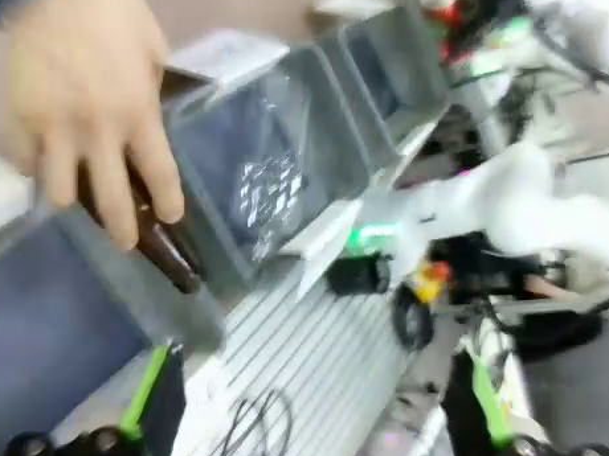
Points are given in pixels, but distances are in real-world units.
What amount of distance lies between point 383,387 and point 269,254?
1.979ft

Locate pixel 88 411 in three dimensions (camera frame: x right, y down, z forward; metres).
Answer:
(-0.204, 0.174, 0.400)

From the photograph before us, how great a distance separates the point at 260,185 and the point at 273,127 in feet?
0.31

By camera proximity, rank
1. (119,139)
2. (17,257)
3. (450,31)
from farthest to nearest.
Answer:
(450,31), (17,257), (119,139)

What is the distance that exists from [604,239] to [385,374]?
0.56 meters

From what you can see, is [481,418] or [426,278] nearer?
[481,418]

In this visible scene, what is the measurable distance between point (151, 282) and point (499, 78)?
5.876ft

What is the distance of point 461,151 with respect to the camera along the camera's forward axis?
200.2 centimetres

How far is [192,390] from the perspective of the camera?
40.1 cm

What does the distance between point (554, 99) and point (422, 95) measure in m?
2.03

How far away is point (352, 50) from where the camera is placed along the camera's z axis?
851 millimetres

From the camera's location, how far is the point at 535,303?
41.74 inches

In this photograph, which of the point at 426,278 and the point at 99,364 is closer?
the point at 99,364

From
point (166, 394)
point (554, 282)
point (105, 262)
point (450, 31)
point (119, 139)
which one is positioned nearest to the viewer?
point (166, 394)

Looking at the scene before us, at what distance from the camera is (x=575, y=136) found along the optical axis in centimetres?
248.3

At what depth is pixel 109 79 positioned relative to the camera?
0.761 feet

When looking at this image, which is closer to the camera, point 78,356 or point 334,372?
point 78,356

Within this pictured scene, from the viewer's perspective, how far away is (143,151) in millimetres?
264

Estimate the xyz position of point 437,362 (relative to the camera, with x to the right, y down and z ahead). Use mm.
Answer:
(347, 346, 1177)

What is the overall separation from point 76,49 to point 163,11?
0.38 m

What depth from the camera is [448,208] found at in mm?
897

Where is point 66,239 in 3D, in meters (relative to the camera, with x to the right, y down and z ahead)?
(-0.231, 0.010, 0.428)

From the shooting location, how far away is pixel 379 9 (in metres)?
0.77
